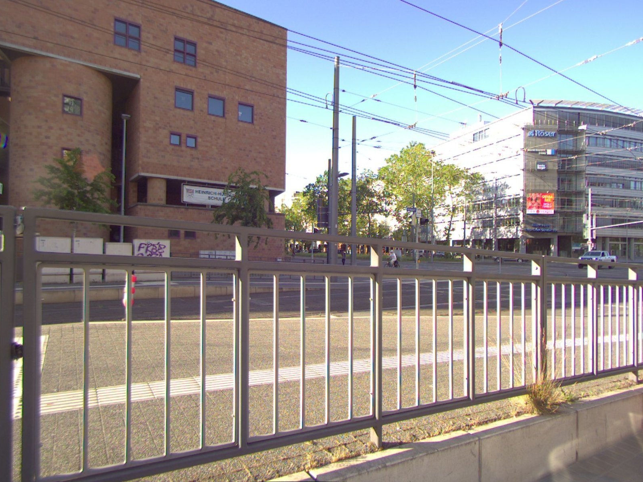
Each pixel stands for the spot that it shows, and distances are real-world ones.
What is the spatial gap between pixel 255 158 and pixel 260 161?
545 millimetres

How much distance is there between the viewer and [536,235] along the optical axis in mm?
74793

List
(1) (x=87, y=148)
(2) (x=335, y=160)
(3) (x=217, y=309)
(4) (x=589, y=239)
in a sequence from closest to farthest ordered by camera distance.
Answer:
(3) (x=217, y=309)
(2) (x=335, y=160)
(1) (x=87, y=148)
(4) (x=589, y=239)

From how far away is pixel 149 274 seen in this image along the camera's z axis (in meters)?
13.1

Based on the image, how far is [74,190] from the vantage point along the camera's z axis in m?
20.3

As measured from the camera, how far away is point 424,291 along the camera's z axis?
13212mm

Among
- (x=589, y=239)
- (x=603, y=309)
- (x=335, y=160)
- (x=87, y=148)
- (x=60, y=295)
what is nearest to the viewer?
(x=603, y=309)

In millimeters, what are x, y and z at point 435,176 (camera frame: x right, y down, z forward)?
(18031, -9948, 64296)

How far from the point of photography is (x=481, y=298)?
37.6 ft

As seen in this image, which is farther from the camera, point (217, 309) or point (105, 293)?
point (105, 293)

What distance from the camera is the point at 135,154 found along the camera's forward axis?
27.8m

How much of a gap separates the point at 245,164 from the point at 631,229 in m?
72.3

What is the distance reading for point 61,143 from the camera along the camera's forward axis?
2442 centimetres

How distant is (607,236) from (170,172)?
74763 mm

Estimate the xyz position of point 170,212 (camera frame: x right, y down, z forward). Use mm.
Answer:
(-11164, -2027, 28544)

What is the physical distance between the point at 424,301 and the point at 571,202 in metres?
71.9

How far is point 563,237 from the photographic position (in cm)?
7135

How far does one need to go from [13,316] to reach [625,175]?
87877 mm

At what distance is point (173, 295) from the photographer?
10.8 meters

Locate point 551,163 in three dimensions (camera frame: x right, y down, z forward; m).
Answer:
(37.90, -12.37, 67.74)

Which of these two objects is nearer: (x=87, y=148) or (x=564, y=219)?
(x=87, y=148)

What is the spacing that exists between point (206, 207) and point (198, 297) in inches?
822
